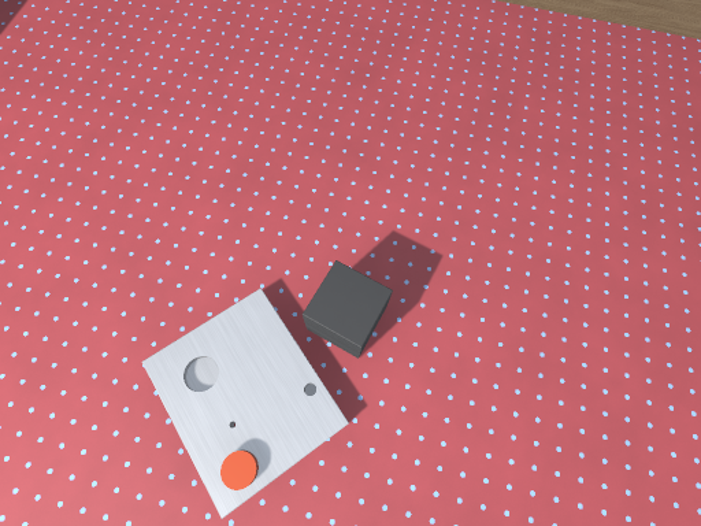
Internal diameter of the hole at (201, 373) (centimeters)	2.5 cm
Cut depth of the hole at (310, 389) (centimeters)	0.9 cm
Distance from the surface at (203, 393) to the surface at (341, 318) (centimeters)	11.4 cm
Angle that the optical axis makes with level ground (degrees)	68 deg
